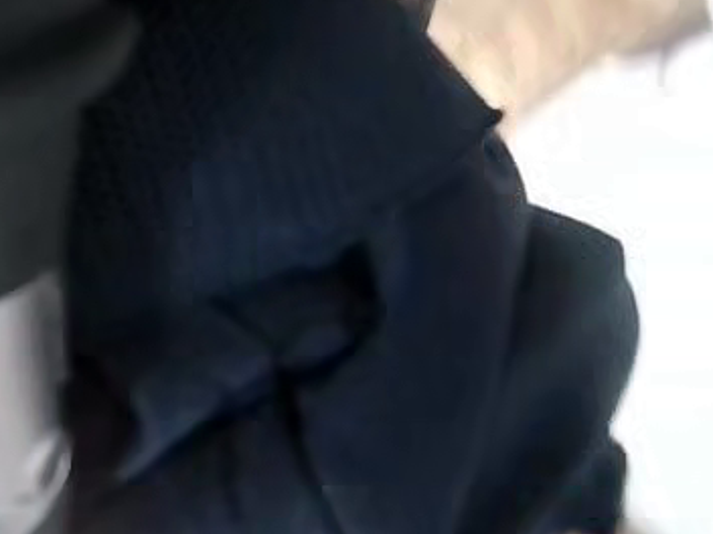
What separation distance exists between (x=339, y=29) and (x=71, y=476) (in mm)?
76

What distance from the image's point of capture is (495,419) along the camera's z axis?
0.12 metres

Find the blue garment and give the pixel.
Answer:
(381, 318)

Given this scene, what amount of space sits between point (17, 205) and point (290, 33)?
49mm

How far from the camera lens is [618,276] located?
0.430 feet

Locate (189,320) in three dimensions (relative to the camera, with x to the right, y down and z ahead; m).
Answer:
(-0.025, 0.008, 0.094)

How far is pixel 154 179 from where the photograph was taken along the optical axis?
86 mm

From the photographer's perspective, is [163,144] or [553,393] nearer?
[163,144]

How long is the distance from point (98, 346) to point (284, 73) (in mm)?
49

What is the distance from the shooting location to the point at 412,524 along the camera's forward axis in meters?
0.10

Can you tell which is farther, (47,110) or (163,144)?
(163,144)

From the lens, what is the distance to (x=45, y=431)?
0.266ft

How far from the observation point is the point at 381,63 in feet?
0.32

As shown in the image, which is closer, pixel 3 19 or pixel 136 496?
pixel 3 19

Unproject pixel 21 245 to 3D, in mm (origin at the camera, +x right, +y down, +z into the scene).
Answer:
(-35, -2, 62)

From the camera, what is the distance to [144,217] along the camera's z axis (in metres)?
0.09

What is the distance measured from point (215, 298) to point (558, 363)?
0.208 feet

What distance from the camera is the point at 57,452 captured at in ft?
0.28
